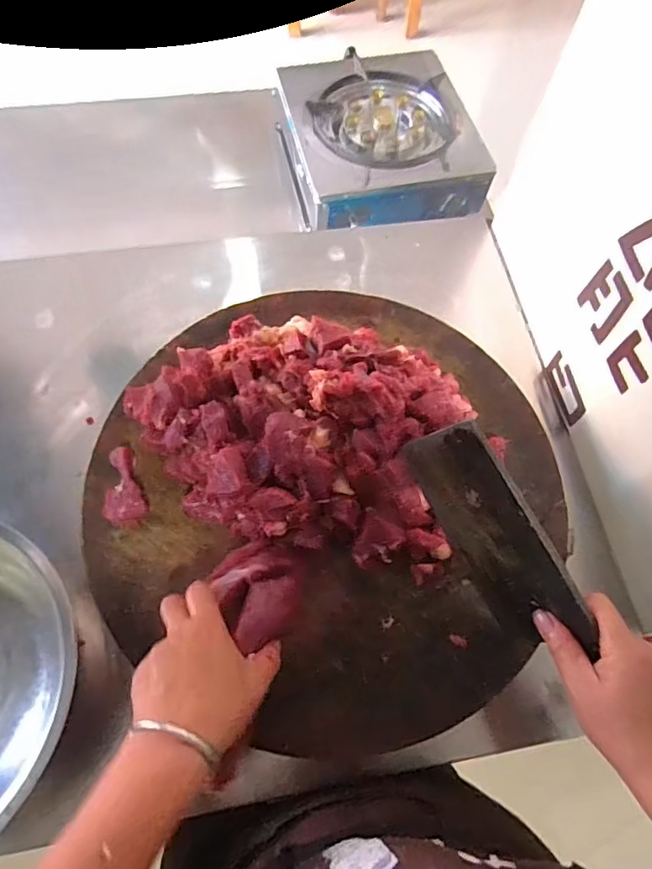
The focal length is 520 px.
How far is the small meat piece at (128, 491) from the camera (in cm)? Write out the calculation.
Opposite edges: (125, 446), (125, 526)
Actual size ≈ 7.1 cm
Size in pixels = 526 - 446 = 80 px
Distance = focal length · actual size / size in pixels = 520 · 7.1 / 80 = 46.1 cm
